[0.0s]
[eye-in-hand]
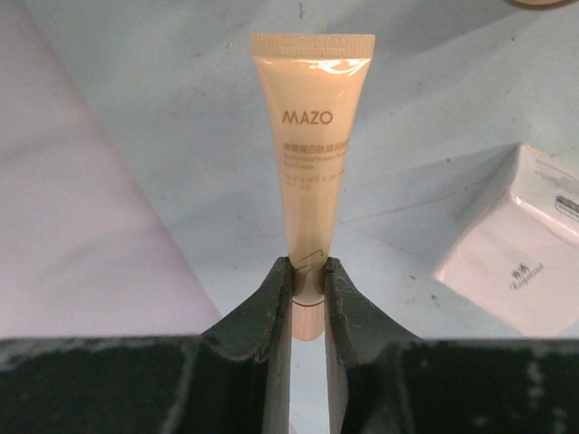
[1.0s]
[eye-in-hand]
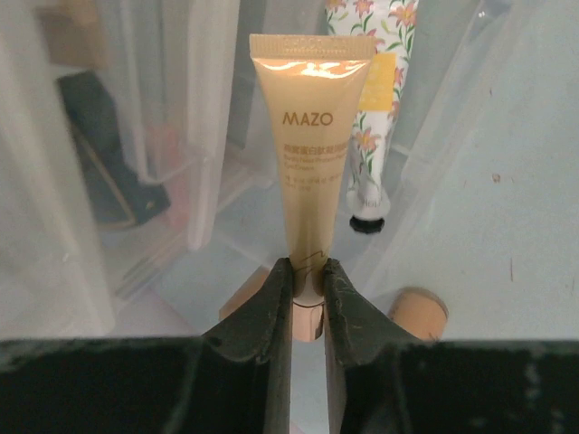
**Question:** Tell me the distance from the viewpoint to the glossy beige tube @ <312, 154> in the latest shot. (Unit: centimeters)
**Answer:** 9.7cm

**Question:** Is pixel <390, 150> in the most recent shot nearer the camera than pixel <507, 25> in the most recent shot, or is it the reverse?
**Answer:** pixel <507, 25> in the most recent shot

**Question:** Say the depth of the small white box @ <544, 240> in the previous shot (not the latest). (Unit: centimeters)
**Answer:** 13.8cm

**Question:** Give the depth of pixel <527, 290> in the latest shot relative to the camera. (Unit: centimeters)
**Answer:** 20.5cm

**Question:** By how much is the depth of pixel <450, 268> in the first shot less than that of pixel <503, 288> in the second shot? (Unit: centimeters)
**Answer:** 4.4cm

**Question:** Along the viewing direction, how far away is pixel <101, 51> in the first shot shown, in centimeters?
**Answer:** 30.6cm

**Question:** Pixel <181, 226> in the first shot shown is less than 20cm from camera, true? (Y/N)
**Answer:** N

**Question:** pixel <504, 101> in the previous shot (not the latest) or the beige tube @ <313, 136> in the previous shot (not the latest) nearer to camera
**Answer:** the beige tube @ <313, 136> in the previous shot (not the latest)

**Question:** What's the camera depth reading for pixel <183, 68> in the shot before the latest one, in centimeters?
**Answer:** 26.6cm

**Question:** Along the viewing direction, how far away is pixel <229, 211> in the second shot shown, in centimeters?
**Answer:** 31.9cm

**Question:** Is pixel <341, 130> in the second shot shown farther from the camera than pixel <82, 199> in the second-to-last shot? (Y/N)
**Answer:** N

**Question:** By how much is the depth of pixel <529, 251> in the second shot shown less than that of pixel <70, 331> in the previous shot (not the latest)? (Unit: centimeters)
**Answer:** 14.1cm

